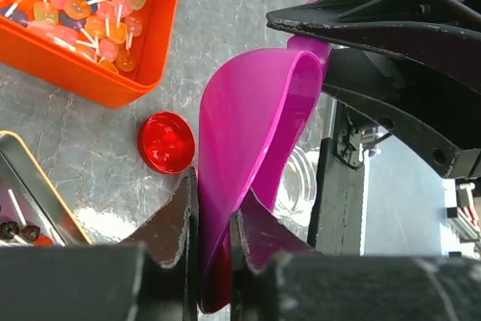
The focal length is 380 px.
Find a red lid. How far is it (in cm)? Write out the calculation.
Location: (167, 145)
Edges: (166, 111), (166, 173)
Apparent span = 173 - 111 = 62 px
Physical span ≈ 6.4 cm
Depth = focal length * physical span / apparent span = 380 * 6.4 / 62 = 39.2 cm
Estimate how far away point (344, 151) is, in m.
0.634
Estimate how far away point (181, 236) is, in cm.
8.3
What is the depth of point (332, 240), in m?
0.560
